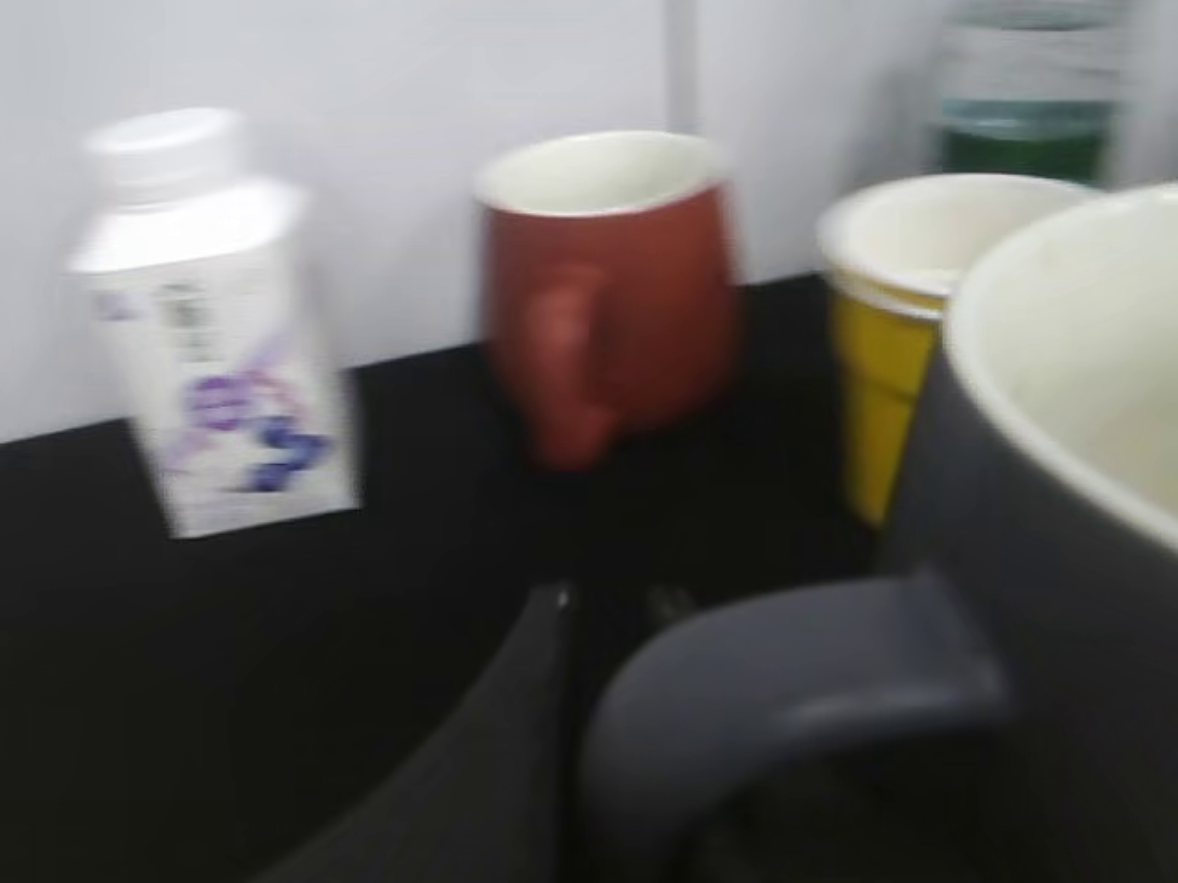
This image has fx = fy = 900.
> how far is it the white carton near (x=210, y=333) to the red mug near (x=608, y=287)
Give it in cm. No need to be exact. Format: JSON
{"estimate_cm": 11}
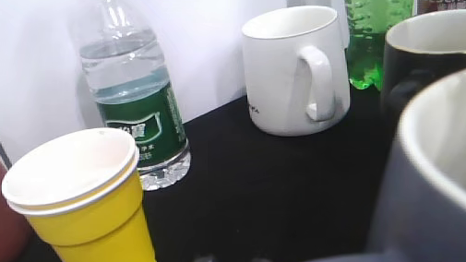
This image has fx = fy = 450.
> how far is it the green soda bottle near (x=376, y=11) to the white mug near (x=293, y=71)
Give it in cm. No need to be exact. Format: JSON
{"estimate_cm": 11}
